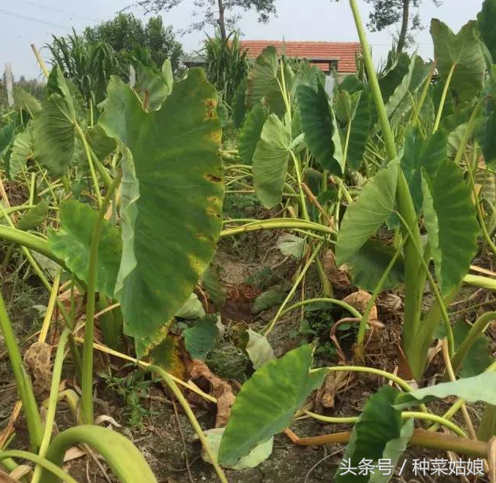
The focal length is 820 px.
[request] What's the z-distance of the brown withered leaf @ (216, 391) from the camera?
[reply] That's 1.66 meters.
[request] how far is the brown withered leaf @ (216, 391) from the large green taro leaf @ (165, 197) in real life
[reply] approx 0.41 meters
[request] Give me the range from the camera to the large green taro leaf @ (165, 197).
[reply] I'd estimate 1.57 meters.
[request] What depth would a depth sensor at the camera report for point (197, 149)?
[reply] Approximately 1.56 meters.
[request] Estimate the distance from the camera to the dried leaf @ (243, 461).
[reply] 1.58 meters, roughly.
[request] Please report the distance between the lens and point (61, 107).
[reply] 1.67 meters or so.
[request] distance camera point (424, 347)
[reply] Around 1.66 meters.
